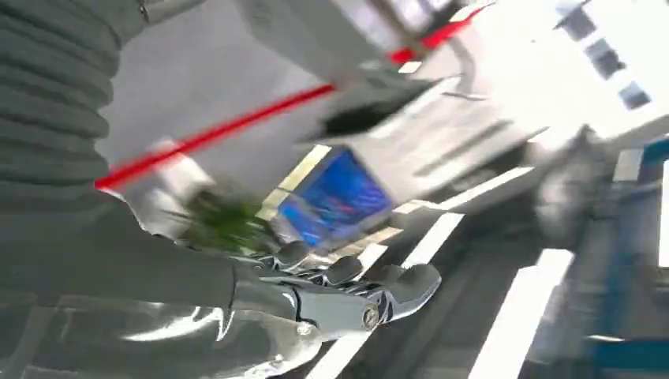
Looking through the camera, the surface at (347, 39) is about 103 centimeters away.
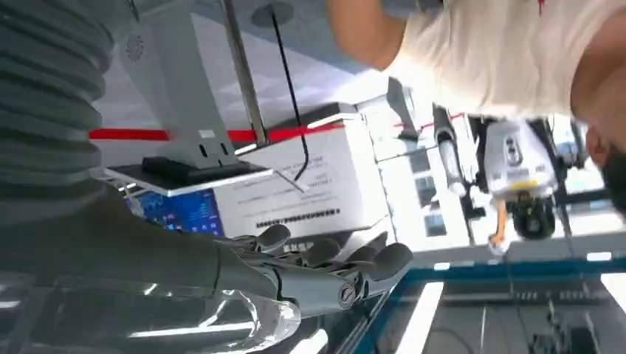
Looking through the camera, the surface at (538, 186) is about 145 centimeters away.
